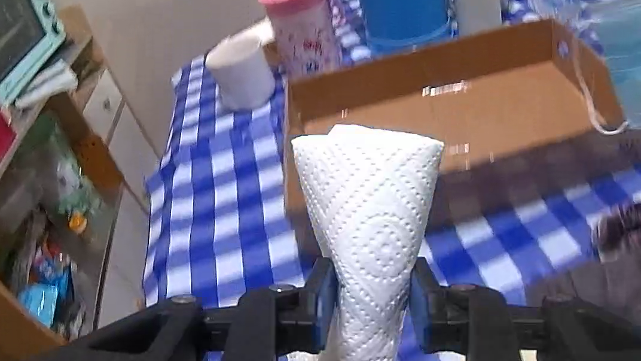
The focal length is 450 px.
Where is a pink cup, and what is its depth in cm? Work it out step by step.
Position in the image: (301, 24)
Edge pixels: (274, 34), (331, 18)
Span in pixels = sqrt((331 - 274)^2 + (34 - 18)^2) = 59 px
Physical span: about 8.2 cm
Distance = focal length * physical span / span in pixels = 450 * 8.2 / 59 = 62.5 cm
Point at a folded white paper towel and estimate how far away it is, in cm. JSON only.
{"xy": [368, 211], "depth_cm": 13.6}
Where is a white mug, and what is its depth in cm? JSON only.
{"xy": [240, 75], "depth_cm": 57.4}
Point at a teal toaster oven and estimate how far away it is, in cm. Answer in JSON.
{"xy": [4, 24], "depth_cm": 81.4}
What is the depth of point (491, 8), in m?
0.60
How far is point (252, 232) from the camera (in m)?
0.43
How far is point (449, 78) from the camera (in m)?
0.54
